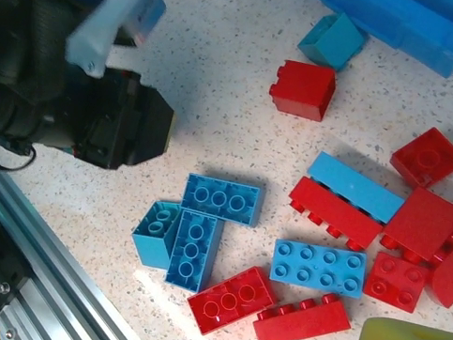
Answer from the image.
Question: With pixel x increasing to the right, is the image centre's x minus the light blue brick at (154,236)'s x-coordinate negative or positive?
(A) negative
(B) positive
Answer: B

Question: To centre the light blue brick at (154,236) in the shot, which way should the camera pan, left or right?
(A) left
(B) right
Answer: A

